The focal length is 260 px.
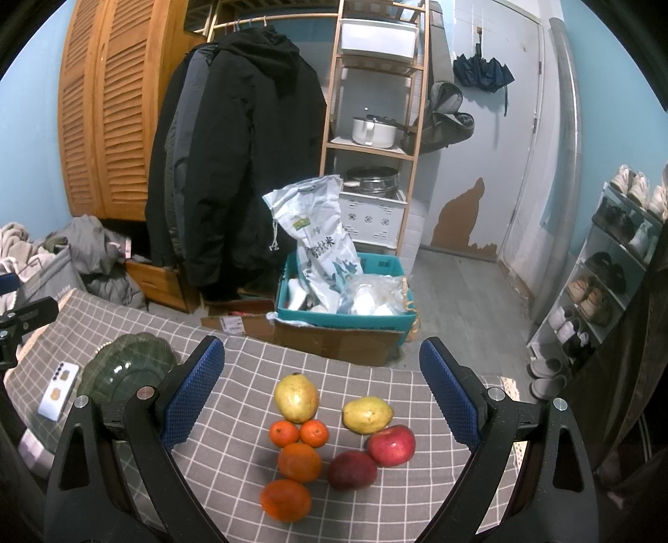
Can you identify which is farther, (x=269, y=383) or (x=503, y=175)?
(x=503, y=175)

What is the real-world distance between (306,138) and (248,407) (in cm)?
74.8

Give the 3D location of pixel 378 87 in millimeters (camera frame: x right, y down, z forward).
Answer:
(223, -728, 824)

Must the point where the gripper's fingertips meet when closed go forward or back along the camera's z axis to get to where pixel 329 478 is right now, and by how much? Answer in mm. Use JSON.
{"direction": "forward", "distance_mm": 132}

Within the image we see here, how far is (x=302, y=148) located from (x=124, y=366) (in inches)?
29.34

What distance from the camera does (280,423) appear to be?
32.8 centimetres

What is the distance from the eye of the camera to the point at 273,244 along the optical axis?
631 millimetres

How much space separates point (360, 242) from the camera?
84.4 centimetres

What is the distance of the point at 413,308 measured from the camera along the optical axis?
2.012 feet

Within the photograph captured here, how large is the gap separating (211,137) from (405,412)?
2.391 feet

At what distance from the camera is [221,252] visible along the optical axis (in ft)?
2.320

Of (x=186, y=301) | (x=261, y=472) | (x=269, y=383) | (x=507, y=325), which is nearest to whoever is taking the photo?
(x=261, y=472)

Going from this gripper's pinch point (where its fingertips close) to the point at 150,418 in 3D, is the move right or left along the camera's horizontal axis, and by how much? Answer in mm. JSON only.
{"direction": "left", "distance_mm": 54}

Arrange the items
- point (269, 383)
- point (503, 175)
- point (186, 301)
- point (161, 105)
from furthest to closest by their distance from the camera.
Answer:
1. point (503, 175)
2. point (186, 301)
3. point (161, 105)
4. point (269, 383)

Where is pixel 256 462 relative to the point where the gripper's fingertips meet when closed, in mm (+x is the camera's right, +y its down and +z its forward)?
(-99, 250, 167)

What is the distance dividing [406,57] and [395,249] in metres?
0.628

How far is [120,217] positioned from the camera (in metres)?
0.776

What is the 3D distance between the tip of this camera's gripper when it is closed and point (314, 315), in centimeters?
47.9

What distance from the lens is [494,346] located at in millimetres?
974

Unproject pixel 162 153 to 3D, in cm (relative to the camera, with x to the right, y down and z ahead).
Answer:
(-45.8, -33.3, 57.5)

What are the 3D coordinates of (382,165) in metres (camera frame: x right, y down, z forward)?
(0.244, -0.434, 0.983)

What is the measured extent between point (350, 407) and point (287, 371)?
14.0 centimetres

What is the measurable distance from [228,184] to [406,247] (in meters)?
0.905

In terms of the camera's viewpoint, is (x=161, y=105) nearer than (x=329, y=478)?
No

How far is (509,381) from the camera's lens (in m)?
0.393

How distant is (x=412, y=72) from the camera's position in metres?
0.658
